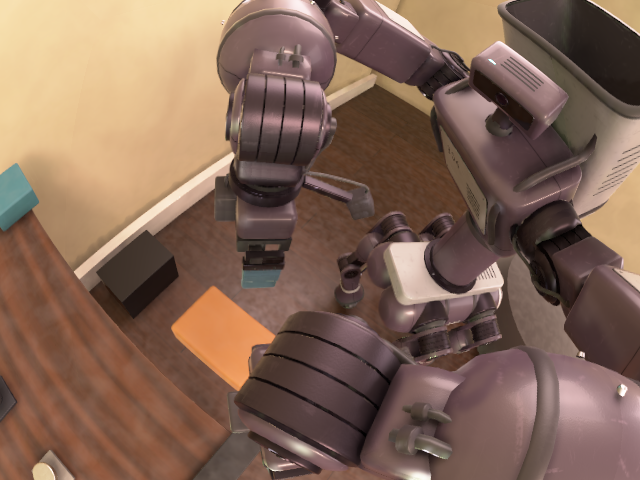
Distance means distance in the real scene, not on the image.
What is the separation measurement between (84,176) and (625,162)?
1.48 meters

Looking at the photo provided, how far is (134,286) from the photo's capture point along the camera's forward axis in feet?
3.50

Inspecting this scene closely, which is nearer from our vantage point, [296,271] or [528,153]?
[528,153]

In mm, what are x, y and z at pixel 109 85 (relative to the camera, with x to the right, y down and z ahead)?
(-677, -497, 809)

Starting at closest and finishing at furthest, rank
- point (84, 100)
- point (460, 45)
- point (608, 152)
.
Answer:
point (608, 152) → point (84, 100) → point (460, 45)

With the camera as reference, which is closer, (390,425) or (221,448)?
(390,425)

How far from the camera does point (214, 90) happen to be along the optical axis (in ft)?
4.21

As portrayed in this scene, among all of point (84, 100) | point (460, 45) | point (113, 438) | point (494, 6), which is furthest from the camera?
point (460, 45)

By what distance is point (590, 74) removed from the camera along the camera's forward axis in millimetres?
444

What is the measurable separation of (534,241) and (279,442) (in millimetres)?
463

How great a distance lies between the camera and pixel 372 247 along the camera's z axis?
1.11m

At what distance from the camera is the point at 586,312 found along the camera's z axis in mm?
286

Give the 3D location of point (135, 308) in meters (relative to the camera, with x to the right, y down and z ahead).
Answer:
(-0.734, 0.272, 1.130)

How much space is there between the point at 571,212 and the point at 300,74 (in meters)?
0.44

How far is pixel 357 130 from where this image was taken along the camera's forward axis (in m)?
2.27

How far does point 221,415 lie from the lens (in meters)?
1.06

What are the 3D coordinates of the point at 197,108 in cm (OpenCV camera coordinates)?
(-53.5, -57.4, 126.9)

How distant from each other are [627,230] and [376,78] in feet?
9.36

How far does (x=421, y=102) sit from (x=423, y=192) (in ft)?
3.83

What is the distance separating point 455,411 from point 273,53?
0.28 m

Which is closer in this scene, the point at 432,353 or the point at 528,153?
the point at 528,153

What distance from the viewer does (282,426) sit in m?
0.12

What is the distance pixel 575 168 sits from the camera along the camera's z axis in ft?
1.27
